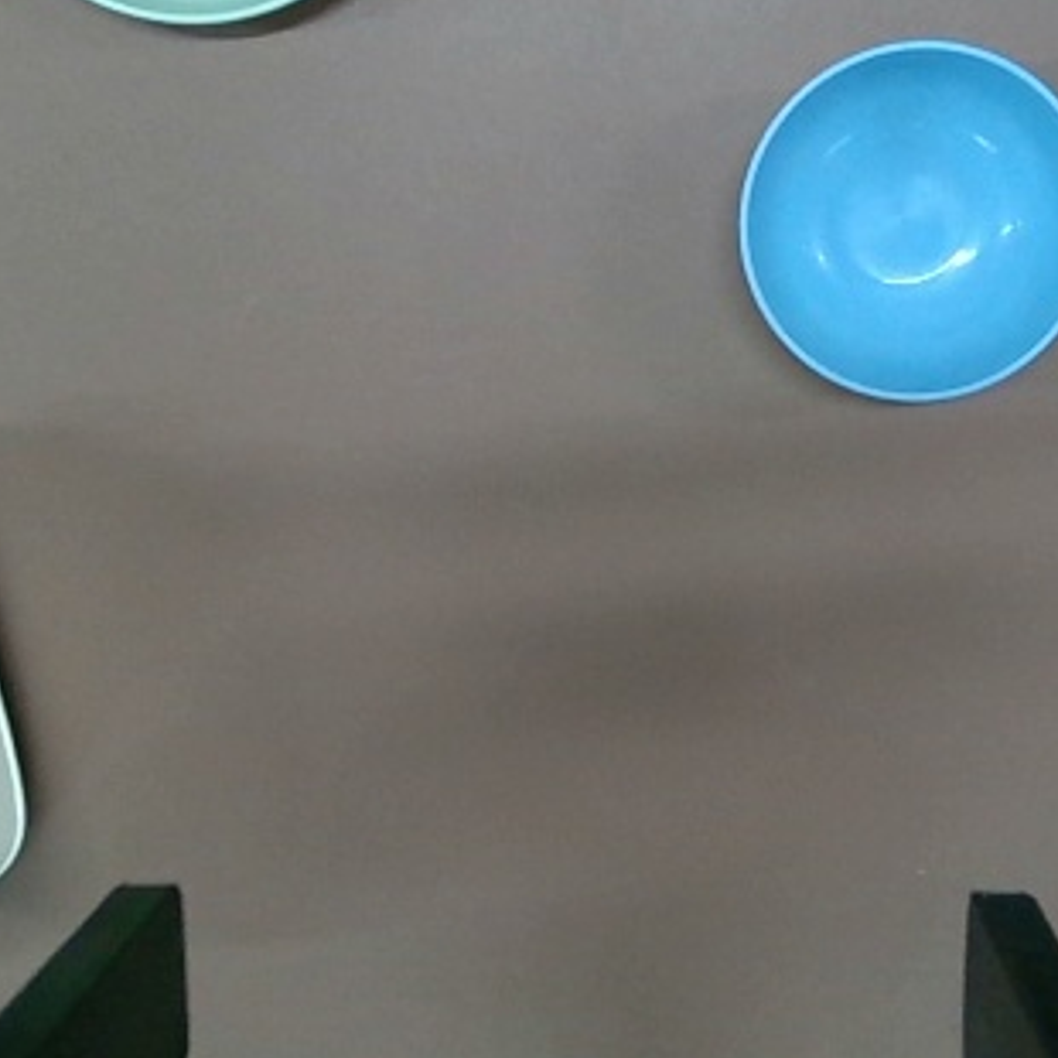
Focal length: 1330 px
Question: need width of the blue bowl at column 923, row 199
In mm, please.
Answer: About 136 mm.

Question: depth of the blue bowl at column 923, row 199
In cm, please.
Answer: I'd say 53.2 cm.

